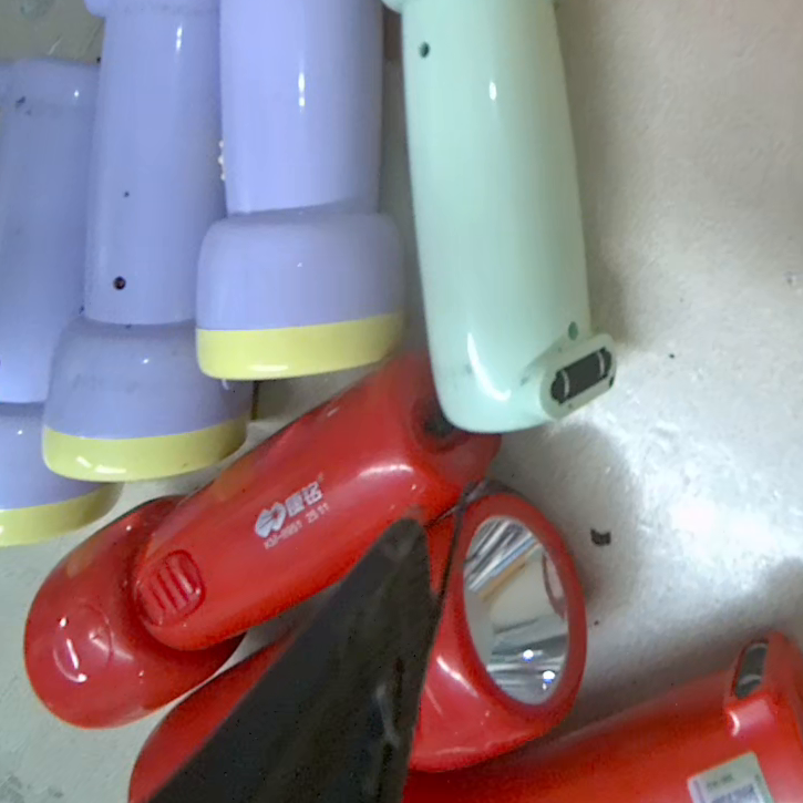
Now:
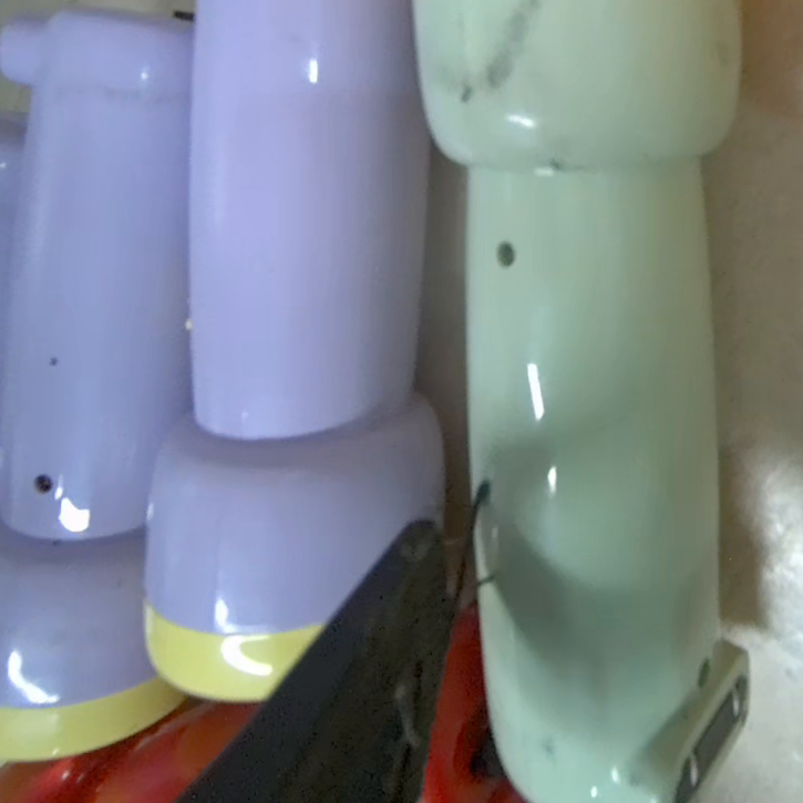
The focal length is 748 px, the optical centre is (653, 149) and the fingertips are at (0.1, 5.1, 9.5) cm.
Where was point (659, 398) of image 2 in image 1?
[532, 136]
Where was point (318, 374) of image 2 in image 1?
[312, 166]
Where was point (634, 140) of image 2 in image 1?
out of view
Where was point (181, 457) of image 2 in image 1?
[222, 227]
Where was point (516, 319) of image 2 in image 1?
[434, 91]
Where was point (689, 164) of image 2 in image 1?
[544, 0]
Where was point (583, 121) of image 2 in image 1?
out of view
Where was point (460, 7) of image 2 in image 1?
out of view
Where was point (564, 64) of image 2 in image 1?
out of view
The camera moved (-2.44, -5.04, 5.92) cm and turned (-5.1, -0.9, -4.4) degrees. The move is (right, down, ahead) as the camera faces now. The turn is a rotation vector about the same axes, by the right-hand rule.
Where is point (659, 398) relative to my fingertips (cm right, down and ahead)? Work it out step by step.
In image 1: (532, 136)
Lens distortion: small
With the camera's turn undone = (532, 136) rotated by (5.1, 0.9, 4.4) degrees = (547, 60)
Disparity in y = 60 − 398 = -338 px
Pixels from centre = 60 − 149 = -89 px
Depth = (focal length × move down − pixels from centre × move ahead) ÷ disparity = (748 × (-5.04) − (-89) × 5.92) ÷ (-338) = (-3769.92 − (-526.88)) ÷ (-338) = -3243.04 ÷ (-338) = 9.6 cm
Right of the camera ≈ 0.1 cm
Down from the camera ≈ 3.0 cm
Offset = (right, down, depth) − fingertips = (0.1, 3.0, 9.6) − (0.1, 5.1, 9.5) = (0.0, -2.1, 0.1) cm
If I closed now, would that point be between the fingertips? no
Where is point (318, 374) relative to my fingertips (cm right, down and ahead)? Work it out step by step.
In image 1: (312, 166)
Lens distortion: small
With the camera's turn undone = (312, 166) rotated by (5.1, 0.9, 4.4) degrees = (327, 74)
Disparity in y = 74 − 374 = -300 px
Pixels from centre = 74 − 149 = -75 px
Depth = (focal length × move down − pixels from centre × move ahead) ÷ disparity = (748 × (-5.04) − (-75) × 5.92) ÷ (-300) = (-3769.92 − (-444)) ÷ (-300) = -3325.92 ÷ (-300) = 11.1 cm
Right of the camera ≈ -5.0 cm
Down from the camera ≈ 3.1 cm
Offset = (right, down, depth) − fingertips = (-5.0, 3.1, 11.1) − (0.1, 5.1, 9.5) = (-5.1, -2.0, 1.6) cm
If I closed now, would that point be between the fingertips? no
